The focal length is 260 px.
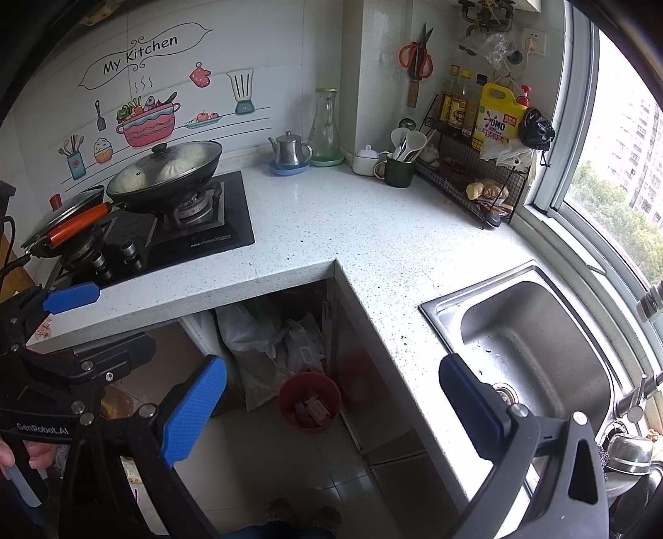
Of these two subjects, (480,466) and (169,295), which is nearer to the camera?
(480,466)

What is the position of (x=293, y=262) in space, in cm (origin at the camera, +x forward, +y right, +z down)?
(45.6, -7.2, -3.7)

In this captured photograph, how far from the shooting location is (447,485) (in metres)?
0.219

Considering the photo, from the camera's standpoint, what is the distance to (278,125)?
0.720m

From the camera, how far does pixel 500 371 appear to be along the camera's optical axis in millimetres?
479

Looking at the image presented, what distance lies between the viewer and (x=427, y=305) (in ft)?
1.276

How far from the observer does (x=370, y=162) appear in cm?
68.8

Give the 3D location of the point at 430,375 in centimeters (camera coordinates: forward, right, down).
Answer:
(31.3, 13.5, 12.7)

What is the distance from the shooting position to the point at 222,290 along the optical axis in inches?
16.39

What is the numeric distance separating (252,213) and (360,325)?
368 mm

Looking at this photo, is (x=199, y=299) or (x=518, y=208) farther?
(x=518, y=208)

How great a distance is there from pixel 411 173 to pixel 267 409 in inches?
40.82

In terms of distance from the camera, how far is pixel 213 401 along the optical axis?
0.291ft

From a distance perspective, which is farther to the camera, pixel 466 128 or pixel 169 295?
pixel 466 128

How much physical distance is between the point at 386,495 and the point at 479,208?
1025 millimetres

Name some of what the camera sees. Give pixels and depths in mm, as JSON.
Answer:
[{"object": "steel sink", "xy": [535, 353], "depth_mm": 483}]

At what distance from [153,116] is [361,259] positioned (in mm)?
790

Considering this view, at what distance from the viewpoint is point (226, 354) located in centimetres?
79.7
